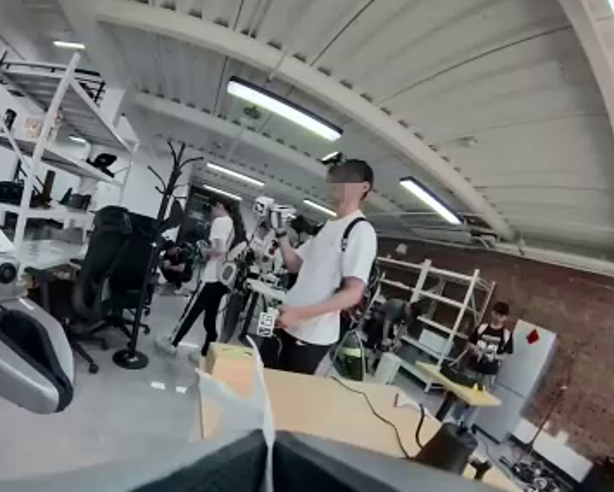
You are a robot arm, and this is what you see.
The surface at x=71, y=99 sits 1.31 metres from the camera.
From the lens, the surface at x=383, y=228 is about 5.70 metres away.
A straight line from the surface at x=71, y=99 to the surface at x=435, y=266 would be 5.60 metres long.
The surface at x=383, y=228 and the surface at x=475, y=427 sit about 4.10 metres from each other.
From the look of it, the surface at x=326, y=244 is 1.23 metres from the camera.
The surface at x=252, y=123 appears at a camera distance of 3.61 metres.
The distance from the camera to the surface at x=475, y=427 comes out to 2.63 metres.
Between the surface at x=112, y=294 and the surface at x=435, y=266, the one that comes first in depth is the surface at x=112, y=294.
